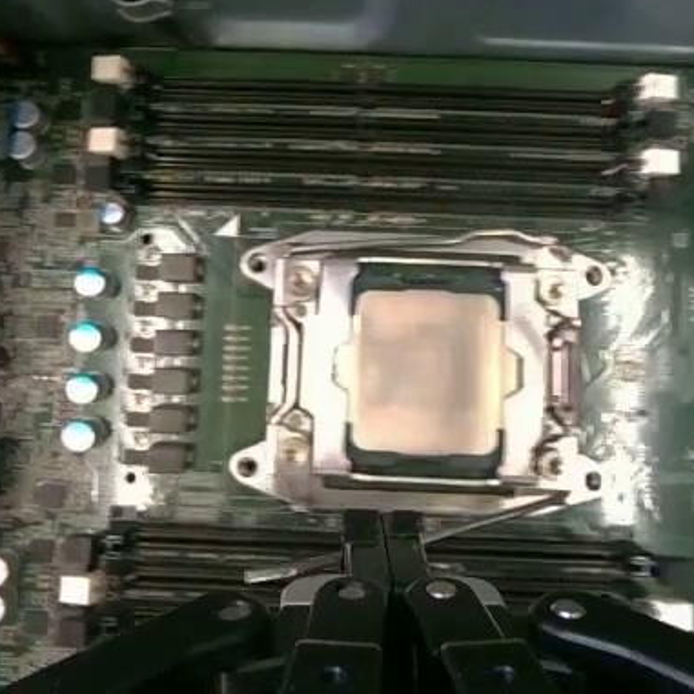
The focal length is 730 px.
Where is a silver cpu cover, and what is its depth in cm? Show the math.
Position in the image: (425, 392)
Edges: (271, 366), (577, 375)
Apparent span = √((577 − 271)² + (375 − 366)²) = 306 px
True span ≈ 8.3 cm
Depth = focal length × true span / apparent span = 730 × 8.3 / 306 = 19.8 cm
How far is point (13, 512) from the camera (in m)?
0.196
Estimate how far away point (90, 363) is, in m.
0.200
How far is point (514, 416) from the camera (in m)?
0.191
